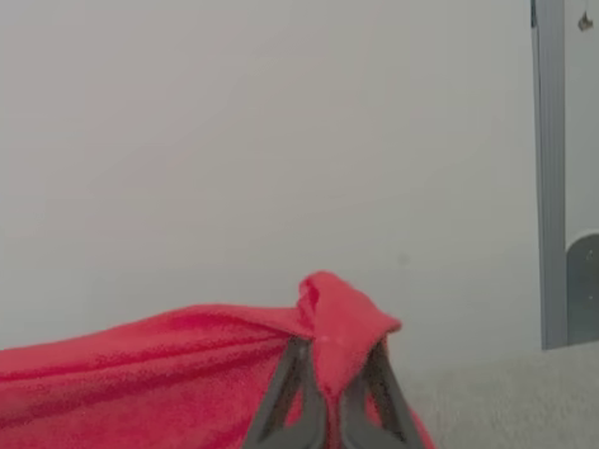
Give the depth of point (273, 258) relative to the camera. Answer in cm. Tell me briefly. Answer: It's 47.5cm away.
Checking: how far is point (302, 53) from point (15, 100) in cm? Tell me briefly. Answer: 19.2cm or so.
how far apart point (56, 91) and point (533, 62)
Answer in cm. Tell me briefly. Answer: approx 30.7cm
